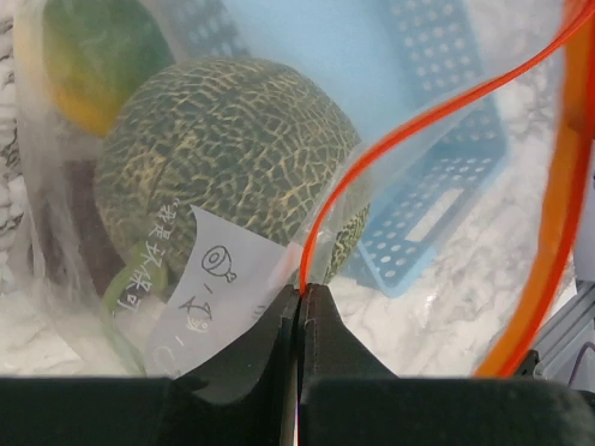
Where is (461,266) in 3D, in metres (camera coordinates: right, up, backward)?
(0.191, -0.051, -0.535)

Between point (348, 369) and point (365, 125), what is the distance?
374 millimetres

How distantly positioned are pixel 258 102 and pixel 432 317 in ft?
1.253

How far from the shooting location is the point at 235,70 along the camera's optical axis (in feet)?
0.678

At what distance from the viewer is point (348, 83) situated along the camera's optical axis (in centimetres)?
41.9

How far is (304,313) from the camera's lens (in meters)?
0.116

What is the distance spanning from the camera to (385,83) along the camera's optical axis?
44.6 centimetres

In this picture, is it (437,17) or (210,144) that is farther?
(437,17)

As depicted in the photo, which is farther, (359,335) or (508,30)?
(508,30)

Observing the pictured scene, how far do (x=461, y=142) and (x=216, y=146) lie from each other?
343 mm

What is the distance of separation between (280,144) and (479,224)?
1.402 ft

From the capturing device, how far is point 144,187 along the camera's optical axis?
0.189m

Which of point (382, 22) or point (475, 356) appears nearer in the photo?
point (382, 22)

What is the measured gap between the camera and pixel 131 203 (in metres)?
0.190

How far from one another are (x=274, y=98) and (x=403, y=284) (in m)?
0.204

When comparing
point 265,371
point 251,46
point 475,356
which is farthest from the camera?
point 475,356

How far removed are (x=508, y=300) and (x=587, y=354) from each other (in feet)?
0.932

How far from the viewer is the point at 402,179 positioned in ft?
1.508

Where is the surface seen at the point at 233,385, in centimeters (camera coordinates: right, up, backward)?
(-1.0, -2.5, -7.3)

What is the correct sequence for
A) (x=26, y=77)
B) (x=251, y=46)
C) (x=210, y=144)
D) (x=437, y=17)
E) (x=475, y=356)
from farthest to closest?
(x=475, y=356) → (x=437, y=17) → (x=251, y=46) → (x=26, y=77) → (x=210, y=144)

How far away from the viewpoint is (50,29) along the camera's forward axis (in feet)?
0.877

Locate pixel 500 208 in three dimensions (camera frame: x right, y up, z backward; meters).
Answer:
(0.257, 0.019, -0.579)

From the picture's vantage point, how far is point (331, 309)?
0.117 m
